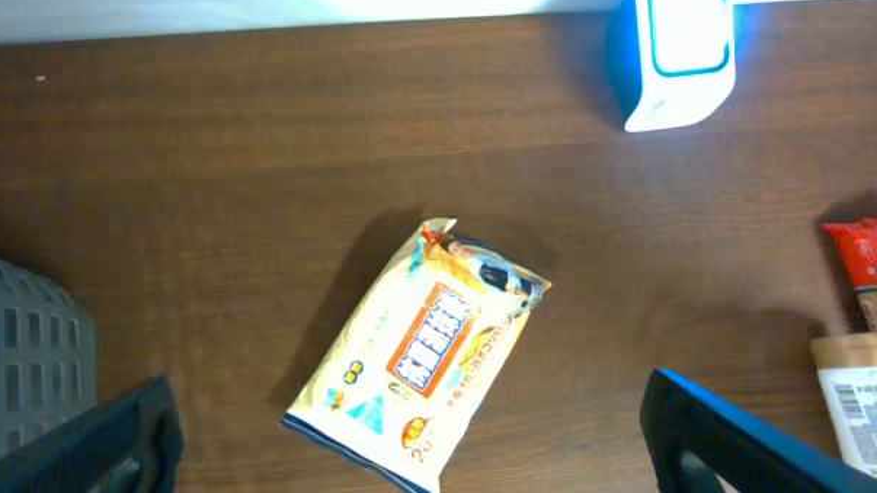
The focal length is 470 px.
- Side of the grey slotted basket at (19, 326) with respect to the end effector: left or right? Reply in plain English.
- Pretty sure it's left.
- How far should I advance the hand so its fingertips are level with the grey slotted basket at (19, 326) (millimeters)? Reply in plain English.
- The grey slotted basket at (19, 326): 174mm.
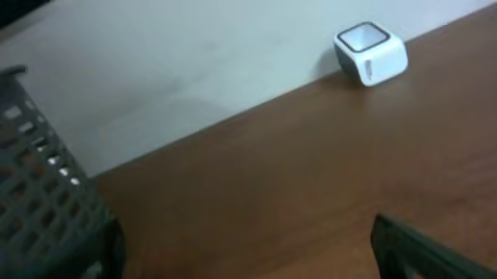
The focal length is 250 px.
- Side of the grey slotted basket at (54, 212) with respect to the end effector: left or right? Reply in plain English.
- Pretty sure it's left.
- How far should I advance the hand so its fingertips are level with the grey slotted basket at (54, 212) (millimeters)? Reply in plain English.
- The grey slotted basket at (54, 212): 173mm.
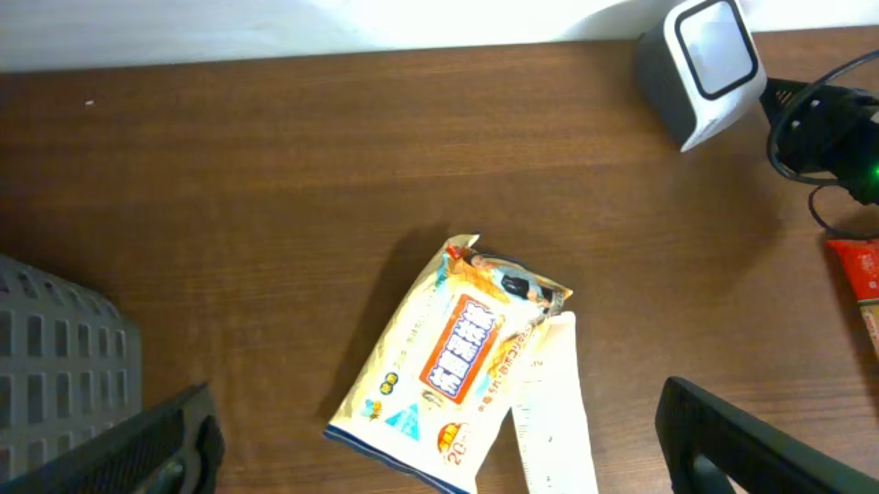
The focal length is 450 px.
- Side of the grey basket at (69, 338) with respect to the end effector: left or right? Reply in plain English.
- Pretty sure it's left.
- How far should I advance the hand so its fingertips are level with the grey basket at (69, 338) (millimeters)? Reply in plain English.
- The grey basket at (69, 338): 173mm.
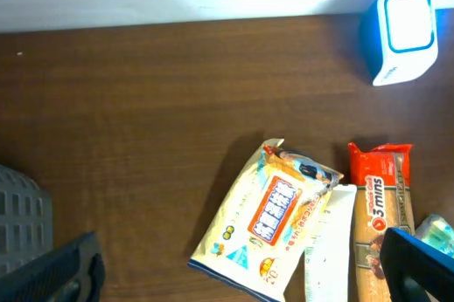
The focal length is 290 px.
- Side of the white barcode scanner at (398, 26) with respect to the end effector: left or right? Reply in plain English.
- Pretty sure it's right.
- How far should I advance the hand so its fingertips are level with the yellow snack bag at (251, 248) (millimeters)? Reply in plain English.
- The yellow snack bag at (251, 248): 202mm.
